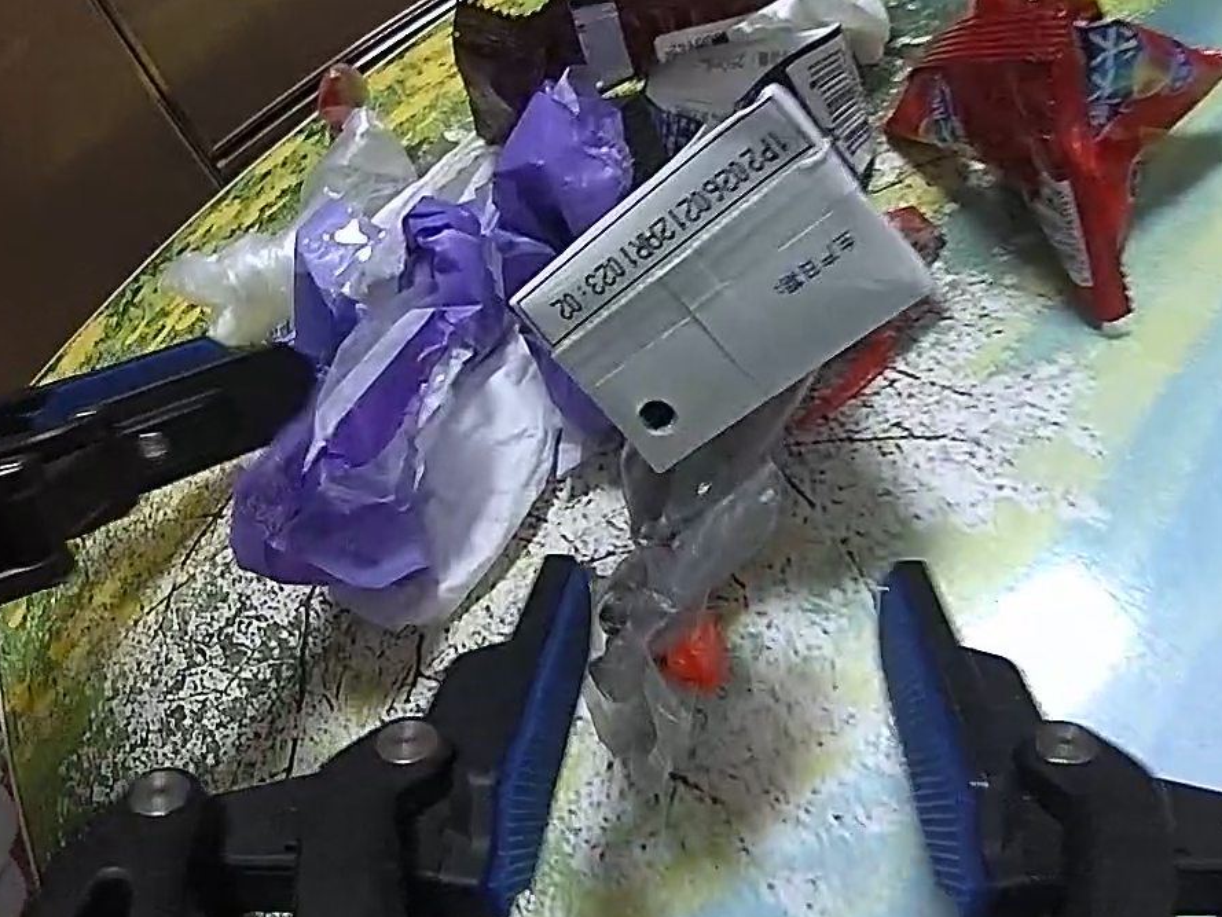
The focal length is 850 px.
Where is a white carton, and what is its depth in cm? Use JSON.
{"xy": [747, 267], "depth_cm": 11.8}
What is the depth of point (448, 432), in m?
0.174
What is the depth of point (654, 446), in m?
0.131
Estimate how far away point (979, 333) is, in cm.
17.9
